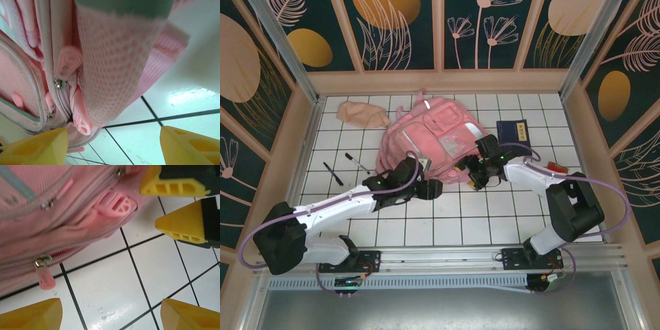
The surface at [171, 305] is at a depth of 80 millimeters.
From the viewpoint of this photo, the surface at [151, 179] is 131 millimeters away.
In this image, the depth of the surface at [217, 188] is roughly 111 millimeters.
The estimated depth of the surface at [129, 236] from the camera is 237 millimeters.
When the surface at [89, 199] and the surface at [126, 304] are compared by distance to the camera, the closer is the surface at [89, 199].
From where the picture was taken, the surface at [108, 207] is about 170 millimeters away.
